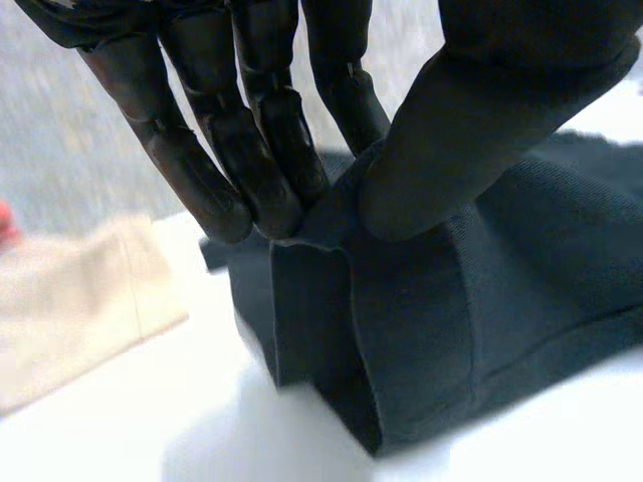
depth of the beige cloth located at (70, 302): 27.1 centimeters
farther from camera (the spot at pixel (101, 332) vs the spot at pixel (83, 194)): the spot at pixel (83, 194)
camera depth of the spot at pixel (16, 142): 53.7 centimeters
d(the beige cloth located at (70, 302), the spot at pixel (36, 94)): 41.3 centimeters
the spot at pixel (111, 333) vs the spot at pixel (2, 143) nearer camera: the spot at pixel (111, 333)
depth reading for the spot at pixel (36, 94): 52.9 centimeters
the spot at pixel (110, 149) z-depth: 57.6 centimeters
